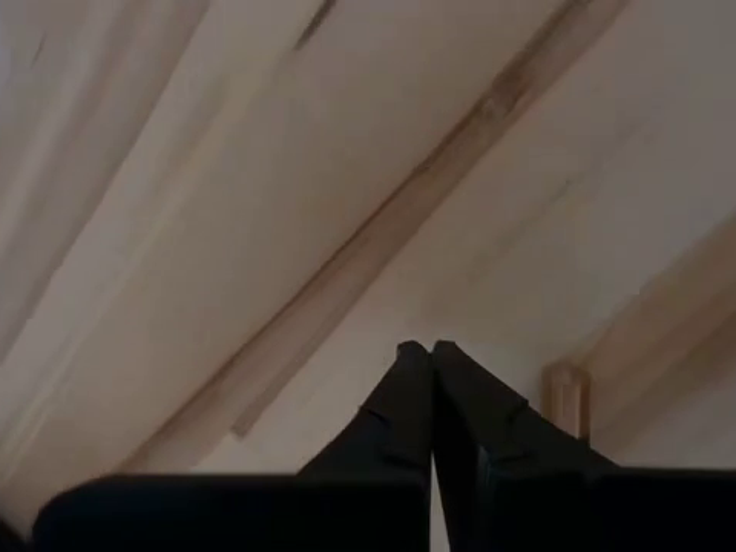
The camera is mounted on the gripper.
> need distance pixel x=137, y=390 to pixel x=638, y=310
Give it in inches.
5.4 in
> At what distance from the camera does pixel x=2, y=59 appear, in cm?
12.8 cm
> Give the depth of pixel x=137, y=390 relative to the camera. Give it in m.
0.147 m
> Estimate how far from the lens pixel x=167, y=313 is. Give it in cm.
13.7 cm
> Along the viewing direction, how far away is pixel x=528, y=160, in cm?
10.4 cm
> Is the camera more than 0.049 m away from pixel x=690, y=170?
yes
